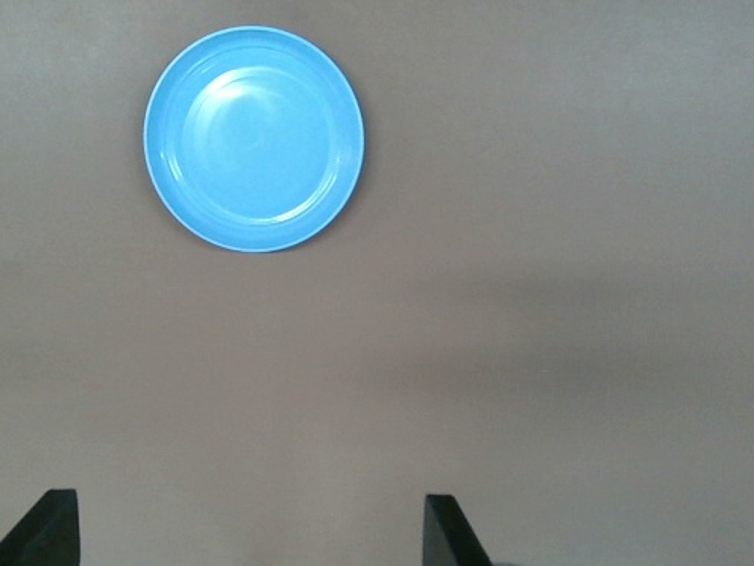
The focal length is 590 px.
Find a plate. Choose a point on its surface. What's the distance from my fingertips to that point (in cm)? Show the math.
Where the fingertips would meet: pixel (256, 504), depth ~ 16.4 cm
Plate: pixel (252, 128), depth ~ 54.1 cm
Ahead = object depth - fingertip depth = 54.1 - 16.4 = 37.7 cm
Right of the fingertips ~ -2.8 cm
Down from the fingertips ~ -20.9 cm
Straight-line distance = sqrt(ahead**2 + right**2 + down**2) = sqrt(37.7**2 + (-2.8)**2 + (-20.9)**2) = 43.2 cm
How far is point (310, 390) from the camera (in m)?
0.61
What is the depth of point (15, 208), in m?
0.57
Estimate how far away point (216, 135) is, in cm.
54.4
